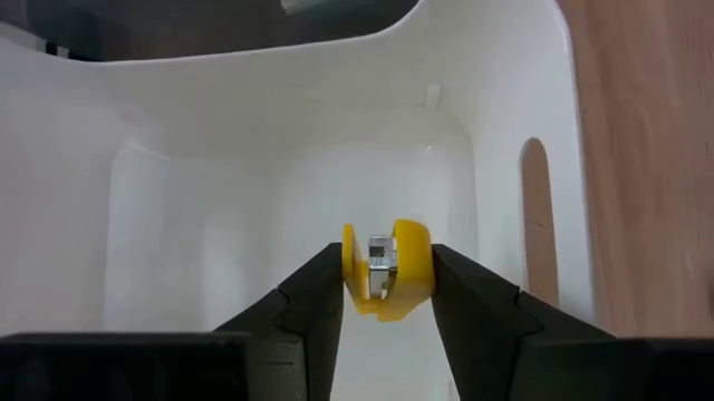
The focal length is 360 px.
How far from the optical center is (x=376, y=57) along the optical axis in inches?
4.92

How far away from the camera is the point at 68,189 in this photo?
6.42 inches

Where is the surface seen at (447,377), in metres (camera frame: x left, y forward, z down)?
(-0.036, 0.148, 0.072)

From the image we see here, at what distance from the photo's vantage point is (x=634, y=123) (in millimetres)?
151

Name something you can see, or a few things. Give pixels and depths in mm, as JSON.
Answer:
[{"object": "white bin", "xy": [279, 201], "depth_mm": 164}]

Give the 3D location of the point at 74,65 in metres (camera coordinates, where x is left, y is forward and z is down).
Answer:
(0.103, 0.129, -0.050)

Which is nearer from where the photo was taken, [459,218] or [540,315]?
[540,315]

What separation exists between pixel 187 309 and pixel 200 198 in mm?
51

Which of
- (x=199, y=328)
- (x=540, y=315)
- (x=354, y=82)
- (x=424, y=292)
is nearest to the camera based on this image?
(x=540, y=315)

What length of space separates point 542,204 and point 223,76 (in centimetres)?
13.9

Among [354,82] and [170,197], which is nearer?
[354,82]

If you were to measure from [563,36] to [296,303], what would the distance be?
80 mm

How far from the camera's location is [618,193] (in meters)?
0.149

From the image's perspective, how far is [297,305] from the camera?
6.8 centimetres

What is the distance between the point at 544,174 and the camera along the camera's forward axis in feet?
0.505

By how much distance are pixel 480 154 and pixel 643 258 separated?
79 mm

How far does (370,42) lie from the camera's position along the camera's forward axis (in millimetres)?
117

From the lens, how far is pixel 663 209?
0.146 meters
